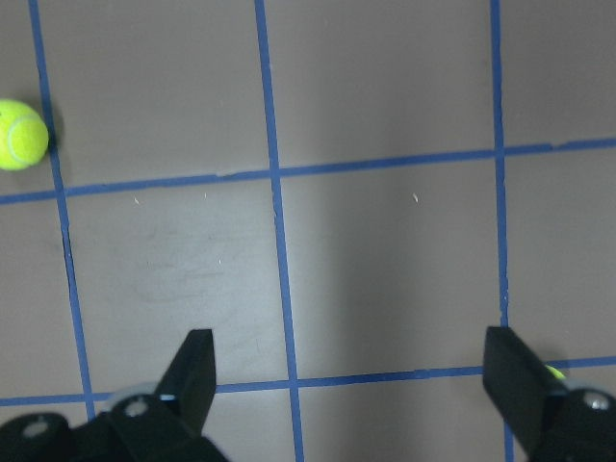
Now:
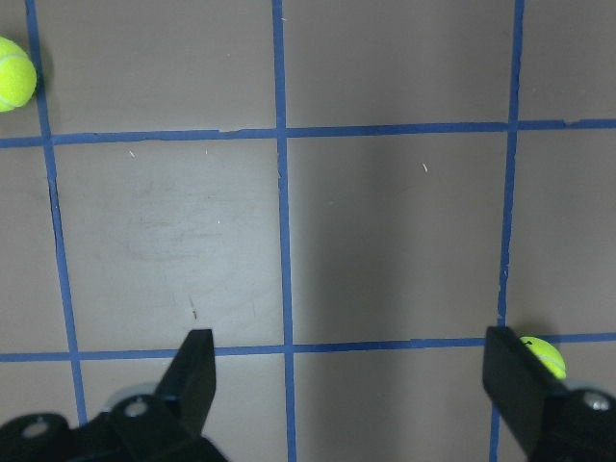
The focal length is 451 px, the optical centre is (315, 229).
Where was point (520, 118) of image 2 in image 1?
[506, 144]
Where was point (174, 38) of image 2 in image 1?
[172, 93]
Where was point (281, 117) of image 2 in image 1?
[274, 159]
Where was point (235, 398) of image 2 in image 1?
[243, 436]
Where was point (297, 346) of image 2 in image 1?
[302, 381]
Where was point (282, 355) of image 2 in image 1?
[287, 391]
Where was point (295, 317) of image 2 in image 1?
[298, 351]
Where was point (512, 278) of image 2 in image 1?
[513, 303]
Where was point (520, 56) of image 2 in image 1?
[500, 86]
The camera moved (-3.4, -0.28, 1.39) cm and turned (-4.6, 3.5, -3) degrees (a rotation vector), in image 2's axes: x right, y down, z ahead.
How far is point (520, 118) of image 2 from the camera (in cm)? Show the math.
Same point in image 1: (506, 144)
Lens distortion: small
With the camera's turn undone = (506, 144) rotated by (4.6, -3.5, 3) degrees = (482, 118)
Shift in x = 482 - 520 = -38 px
Pixels from centre = 482 - 315 = 167 px
Depth = (focal length * move right - pixels from centre * move ahead) / shift = (451 * (-3.4) - 167 * 1.39) / (-38) = (-1533.4 - 232.13) / (-38) = -1765.53 / (-38) = 46.5 cm
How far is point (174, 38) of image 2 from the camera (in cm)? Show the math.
Same point in image 1: (172, 93)
Lens distortion: small
With the camera's turn undone = (172, 93) rotated by (4.6, -3.5, 3) degrees = (145, 40)
Shift in x = 145 - 174 = -29 px
Pixels from centre = 145 - 315 = -170 px
Depth = (focal length * move right - pixels from centre * move ahead) / shift = (451 * (-3.4) - (-170) * 1.39) / (-29) = (-1533.4 - (-236.3)) / (-29) = -1297.1 / (-29) = 44.7 cm
